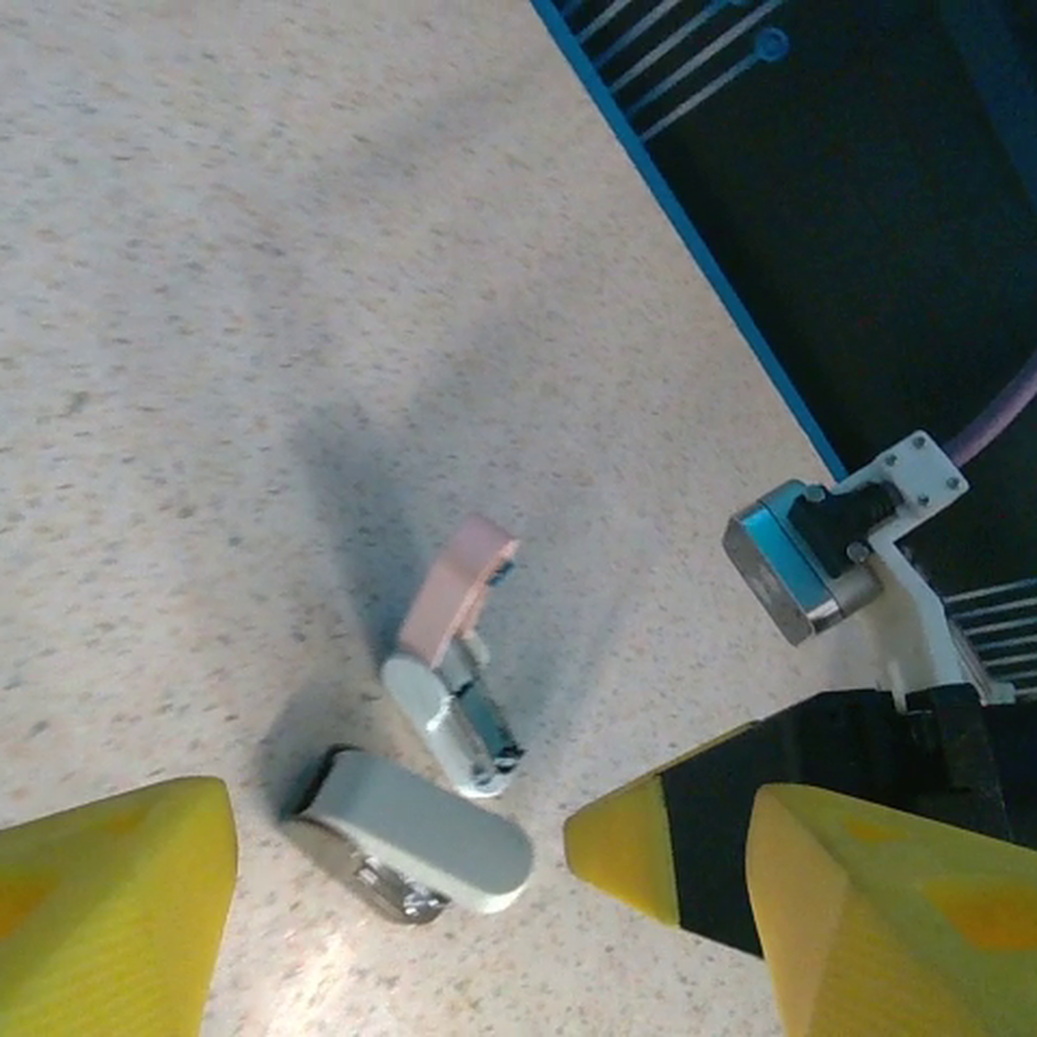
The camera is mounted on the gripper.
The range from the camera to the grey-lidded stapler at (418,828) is 24 centimetres.
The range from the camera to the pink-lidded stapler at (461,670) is 29 centimetres.
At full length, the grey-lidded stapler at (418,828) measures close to 7 centimetres.
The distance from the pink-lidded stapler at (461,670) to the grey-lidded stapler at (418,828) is 6 centimetres.
